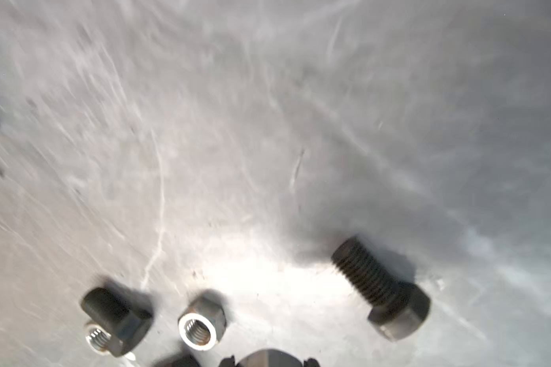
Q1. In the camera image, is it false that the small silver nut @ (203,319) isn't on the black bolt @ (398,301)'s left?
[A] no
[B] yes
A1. B

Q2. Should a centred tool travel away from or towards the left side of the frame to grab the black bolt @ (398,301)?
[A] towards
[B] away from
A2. B

